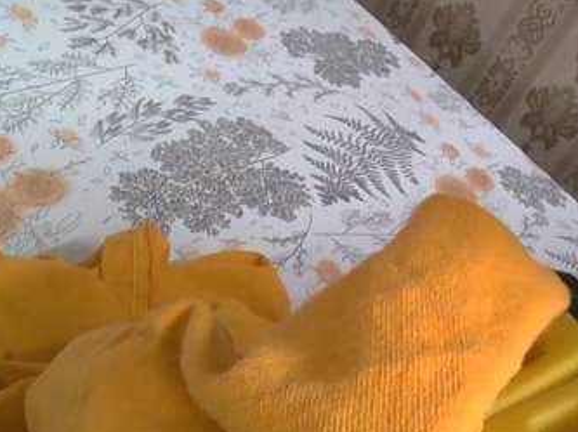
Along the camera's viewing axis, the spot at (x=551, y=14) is 66.4 cm out.
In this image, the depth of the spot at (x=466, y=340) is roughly 8.2 cm.
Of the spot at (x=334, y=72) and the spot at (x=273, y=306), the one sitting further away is the spot at (x=334, y=72).
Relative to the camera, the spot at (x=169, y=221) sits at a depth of 44.2 cm.
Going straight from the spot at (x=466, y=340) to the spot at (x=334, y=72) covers 57.5 cm.
